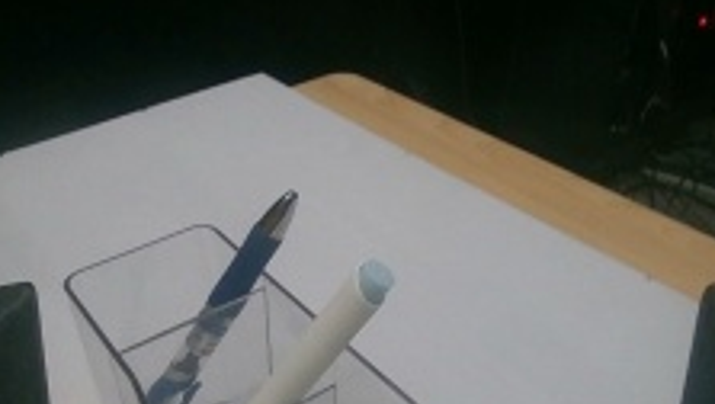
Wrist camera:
Along the camera's viewing axis, the surface at (671, 107) is 2.059 m out.
The image puts the surface at (319, 94) at a depth of 0.689 m.
Measured from the camera, the surface at (472, 306) is 0.391 m away.
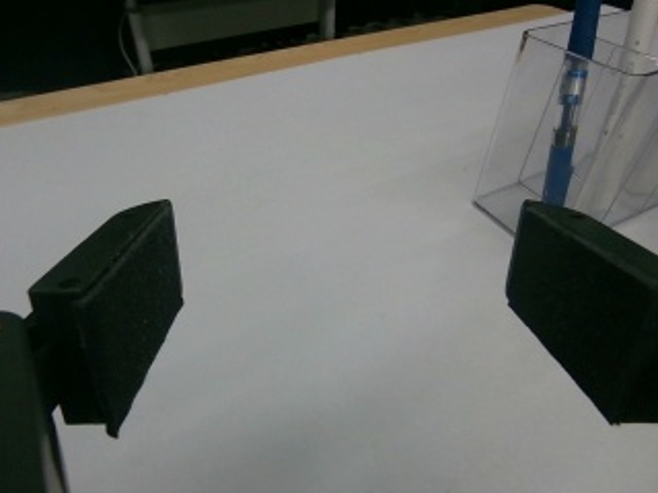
Along the camera's viewing axis, the surface at (593, 99) is 0.197 m out.
The image puts the surface at (336, 266) at a depth of 0.243 m.
Measured from the camera, the surface at (360, 266) is 0.244 m away.
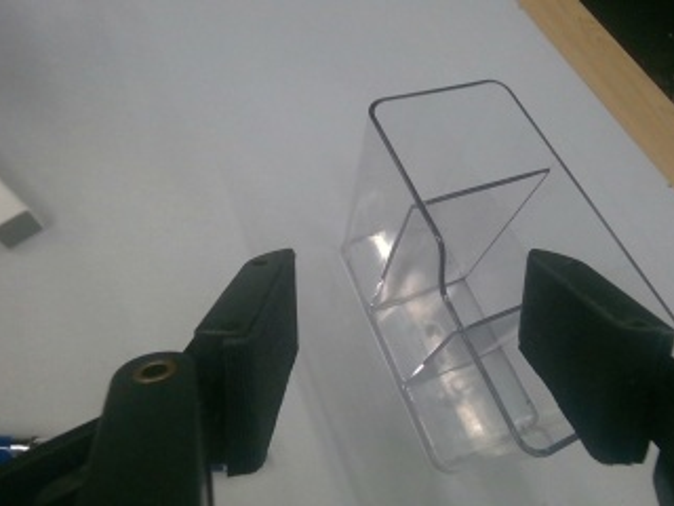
Along the camera's viewing axis, the surface at (643, 342) is 0.066 m out.
The image puts the surface at (87, 228) at a depth of 0.240 m.
Measured from the camera, the surface at (137, 285) is 0.228 m away.
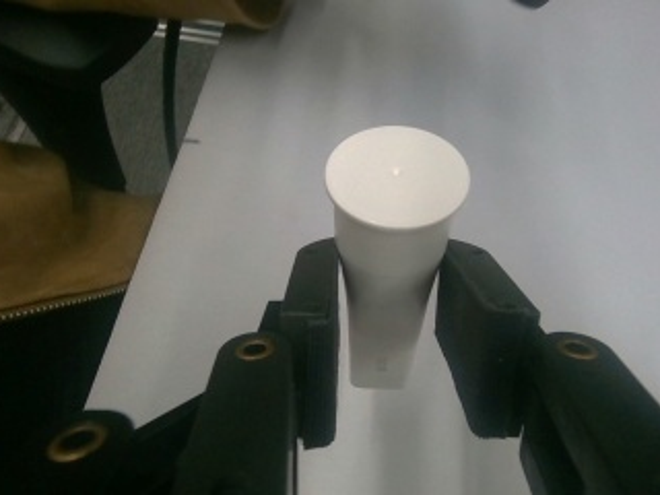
Along the camera's viewing axis, the surface at (370, 436) is 0.182 m out.
The image puts the surface at (38, 318) at a depth of 0.215 m.
Measured from the camera, the surface at (23, 215) is 0.244 m away.
